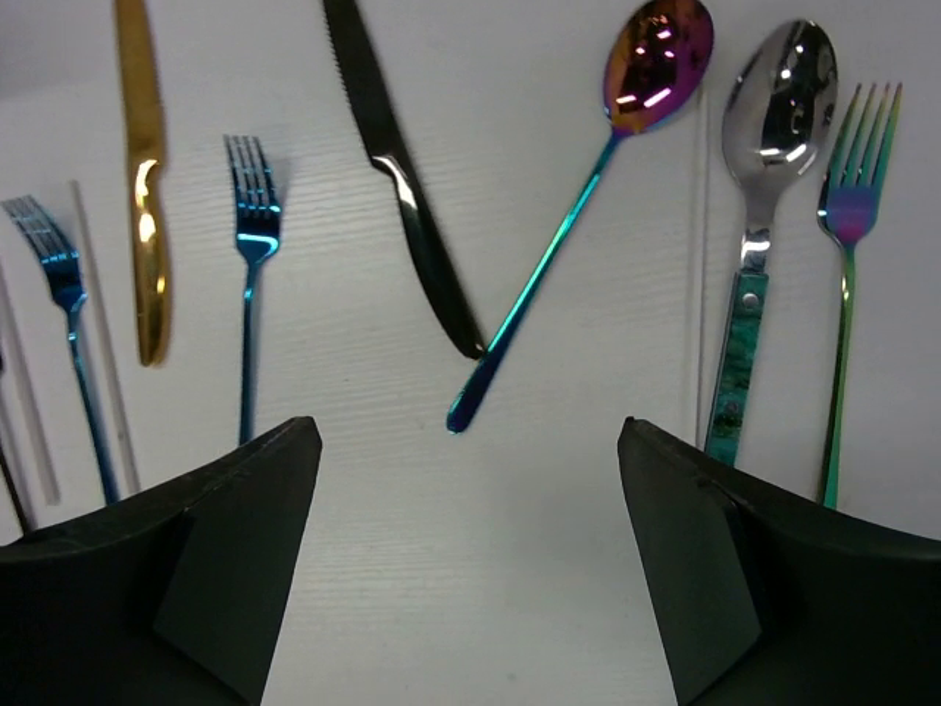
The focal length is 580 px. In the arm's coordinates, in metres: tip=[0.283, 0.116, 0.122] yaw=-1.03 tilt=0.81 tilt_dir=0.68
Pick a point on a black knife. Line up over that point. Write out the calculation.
Black knife: at (403, 206)
Going straight down, the gripper lands at: (510, 380)
Offset right in the picture ≈ -0.049 m
Offset up in the picture ≈ 0.082 m
Picture right, in the arm's axes = (cos(yaw), sin(yaw)) = (cos(-1.03), sin(-1.03)) = (0.515, -0.857)
Picture up, in the arm's axes = (-sin(yaw), cos(yaw)) = (0.857, 0.515)
Move = offset right × picture right + offset up × picture up = -0.049 × (0.515, -0.857) + 0.082 × (0.857, 0.515) = (0.045, 0.084) m
Target = tip + move = (0.283, 0.116) + (0.045, 0.084) = (0.328, 0.200) m
Distance to move = √(0.045² + 0.084²) = 0.095 m
Lined up before moving (within 0.02 m)? 0.095 ≥ 0.02, so no
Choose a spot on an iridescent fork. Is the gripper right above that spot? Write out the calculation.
Iridescent fork: at (849, 280)
Going straight down, the gripper lands at: (510, 380)
Offset right in the picture ≈ 0.144 m
Offset up in the picture ≈ 0.044 m
Picture right, in the arm's axes = (cos(yaw), sin(yaw)) = (cos(-1.03), sin(-1.03)) = (0.515, -0.857)
Picture up, in the arm's axes = (-sin(yaw), cos(yaw)) = (0.857, 0.515)
Move = offset right × picture right + offset up × picture up = 0.144 × (0.515, -0.857) + 0.044 × (0.857, 0.515) = (0.112, -0.101) m
Target = tip + move = (0.283, 0.116) + (0.112, -0.101) = (0.395, 0.015) m
Distance to move = √(0.112² + (-0.101)²) = 0.151 m
Lined up (within 0.02 m)? 0.151 ≥ 0.02, so no
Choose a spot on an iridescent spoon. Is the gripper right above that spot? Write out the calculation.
Iridescent spoon: at (588, 193)
Going straight down, the gripper lands at: (510, 380)
Offset right in the picture ≈ 0.035 m
Offset up in the picture ≈ 0.084 m
Picture right, in the arm's axes = (cos(yaw), sin(yaw)) = (cos(-1.03), sin(-1.03)) = (0.515, -0.857)
Picture up, in the arm's axes = (-sin(yaw), cos(yaw)) = (0.857, 0.515)
Move = offset right × picture right + offset up × picture up = 0.035 × (0.515, -0.857) + 0.084 × (0.857, 0.515) = (0.090, 0.013) m
Target = tip + move = (0.283, 0.116) + (0.090, 0.013) = (0.373, 0.129) m
Distance to move = √(0.090² + 0.013²) = 0.091 m
Lined up (within 0.02 m)? 0.091 ≥ 0.02, so no
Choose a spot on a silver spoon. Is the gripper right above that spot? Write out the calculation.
Silver spoon: at (762, 193)
Going straight down, the gripper lands at: (510, 380)
Offset right in the picture ≈ 0.107 m
Offset up in the picture ≈ 0.081 m
Picture right, in the arm's axes = (cos(yaw), sin(yaw)) = (cos(-1.03), sin(-1.03)) = (0.515, -0.857)
Picture up, in the arm's axes = (-sin(yaw), cos(yaw)) = (0.857, 0.515)
Move = offset right × picture right + offset up × picture up = 0.107 × (0.515, -0.857) + 0.081 × (0.857, 0.515) = (0.125, -0.050) m
Target = tip + move = (0.283, 0.116) + (0.125, -0.050) = (0.408, 0.066) m
Distance to move = √(0.125² + (-0.050)²) = 0.135 m
Lined up (within 0.02 m)? 0.135 ≥ 0.02, so no
